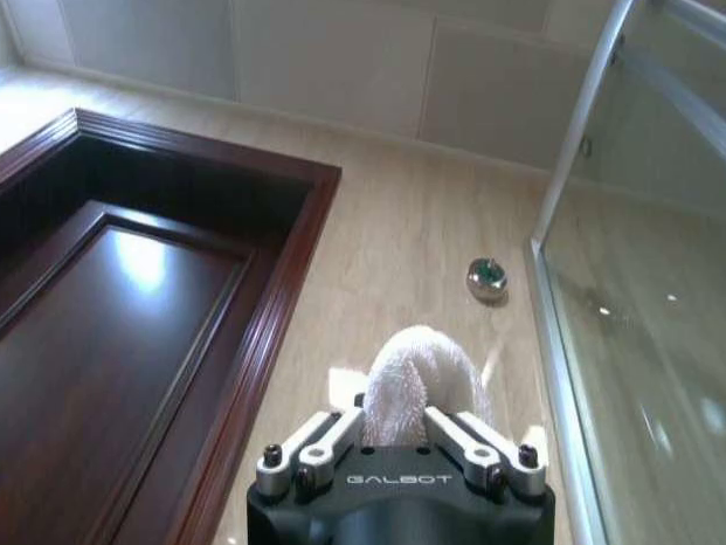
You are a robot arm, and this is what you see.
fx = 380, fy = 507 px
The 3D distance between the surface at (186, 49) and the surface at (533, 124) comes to 113 cm.
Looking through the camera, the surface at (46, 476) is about 66 cm away.
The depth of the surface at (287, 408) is 65 cm.
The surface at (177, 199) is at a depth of 114 cm.
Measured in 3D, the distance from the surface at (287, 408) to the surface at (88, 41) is 130 cm.
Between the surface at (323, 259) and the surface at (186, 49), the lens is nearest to the surface at (323, 259).
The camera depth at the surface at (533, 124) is 116 cm.
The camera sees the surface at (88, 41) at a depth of 132 cm.
